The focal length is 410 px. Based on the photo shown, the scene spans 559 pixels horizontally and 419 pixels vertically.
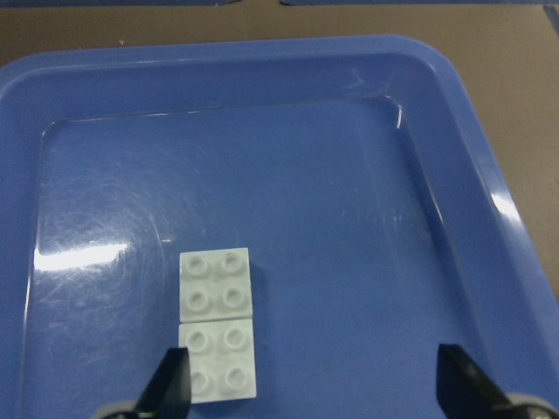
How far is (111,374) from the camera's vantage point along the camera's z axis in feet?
0.60

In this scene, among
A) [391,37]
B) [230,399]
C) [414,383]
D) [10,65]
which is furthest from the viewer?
[391,37]

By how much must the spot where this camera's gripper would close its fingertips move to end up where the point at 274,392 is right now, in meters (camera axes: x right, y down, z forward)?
(-0.015, 0.026, 0.026)

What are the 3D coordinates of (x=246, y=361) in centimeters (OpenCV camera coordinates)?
(-1.5, 6.5, 17.3)

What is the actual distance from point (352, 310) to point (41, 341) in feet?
0.48

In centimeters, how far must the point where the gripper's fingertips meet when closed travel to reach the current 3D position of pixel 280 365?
3.7

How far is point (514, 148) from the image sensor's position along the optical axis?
0.26 meters

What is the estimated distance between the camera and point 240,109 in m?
0.25

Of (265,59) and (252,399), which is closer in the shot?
(252,399)

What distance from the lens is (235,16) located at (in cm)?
29.0

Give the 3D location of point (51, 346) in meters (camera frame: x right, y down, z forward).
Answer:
(-0.106, 0.063, 0.186)

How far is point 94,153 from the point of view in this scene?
0.23 meters

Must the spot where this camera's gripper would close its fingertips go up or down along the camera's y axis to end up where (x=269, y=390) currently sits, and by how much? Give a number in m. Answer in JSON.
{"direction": "down", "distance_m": 0.026}

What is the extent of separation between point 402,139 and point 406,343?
12.2 cm

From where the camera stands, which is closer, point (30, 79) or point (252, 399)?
point (252, 399)

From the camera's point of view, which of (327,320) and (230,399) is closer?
(230,399)

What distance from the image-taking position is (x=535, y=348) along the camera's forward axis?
0.18 meters

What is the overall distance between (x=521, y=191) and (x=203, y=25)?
23.5cm

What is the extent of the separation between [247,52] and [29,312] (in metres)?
0.17

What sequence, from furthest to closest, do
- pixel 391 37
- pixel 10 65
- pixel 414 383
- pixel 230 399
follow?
pixel 391 37 > pixel 10 65 > pixel 414 383 > pixel 230 399

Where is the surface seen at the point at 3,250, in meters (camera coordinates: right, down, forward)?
(-0.130, 0.019, 0.189)

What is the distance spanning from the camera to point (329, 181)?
0.772ft

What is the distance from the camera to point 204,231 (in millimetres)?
216

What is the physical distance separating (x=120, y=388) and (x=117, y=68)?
16.3 cm

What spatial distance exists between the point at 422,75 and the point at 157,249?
0.602 ft

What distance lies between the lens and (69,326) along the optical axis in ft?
0.62

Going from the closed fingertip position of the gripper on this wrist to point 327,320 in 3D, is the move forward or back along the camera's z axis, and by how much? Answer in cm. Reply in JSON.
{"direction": "forward", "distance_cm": 4.1}
